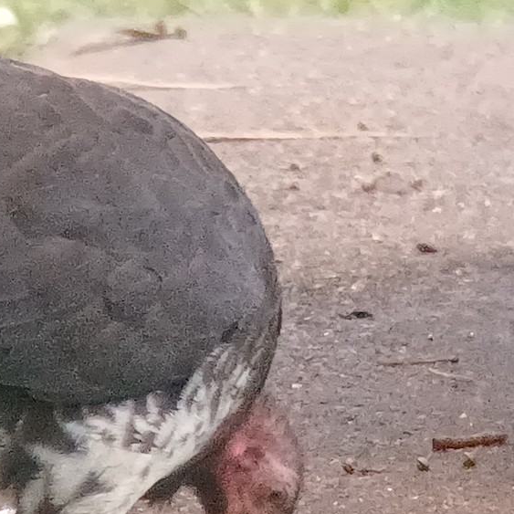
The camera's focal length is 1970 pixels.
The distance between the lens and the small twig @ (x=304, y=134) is 1.24 m.
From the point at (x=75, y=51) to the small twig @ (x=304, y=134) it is 0.15 m.
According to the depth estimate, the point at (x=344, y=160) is 1.25 m from the camera.
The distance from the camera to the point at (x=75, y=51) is 1.21 m.
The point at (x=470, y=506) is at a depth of 1.28 m.
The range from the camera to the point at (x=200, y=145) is 1.25 m.
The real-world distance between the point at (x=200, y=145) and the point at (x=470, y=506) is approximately 0.29 m.
